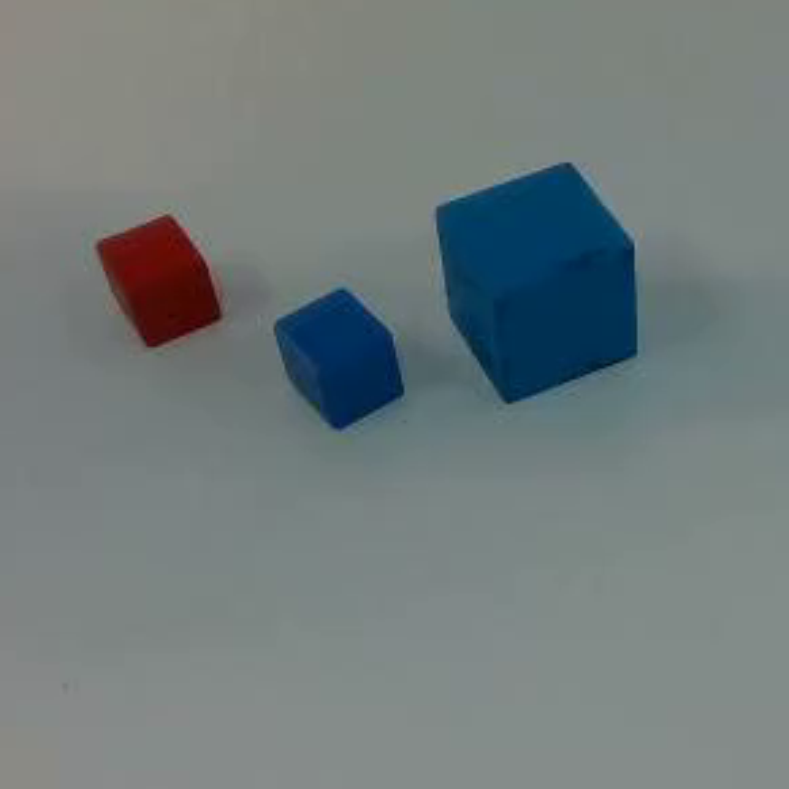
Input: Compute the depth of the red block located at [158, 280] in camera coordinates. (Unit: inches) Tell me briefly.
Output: Estimated at 22.0 inches.
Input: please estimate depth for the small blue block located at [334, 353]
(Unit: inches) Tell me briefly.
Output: Close to 20.7 inches.
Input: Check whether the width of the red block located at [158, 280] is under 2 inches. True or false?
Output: True.
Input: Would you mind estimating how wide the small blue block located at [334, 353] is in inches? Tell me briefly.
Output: 1.5 inches wide.
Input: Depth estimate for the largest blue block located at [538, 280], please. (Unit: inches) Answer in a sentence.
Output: It's 20.2 inches away.
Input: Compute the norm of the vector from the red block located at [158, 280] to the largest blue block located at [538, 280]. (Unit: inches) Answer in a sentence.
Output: I get 5.3 inches.
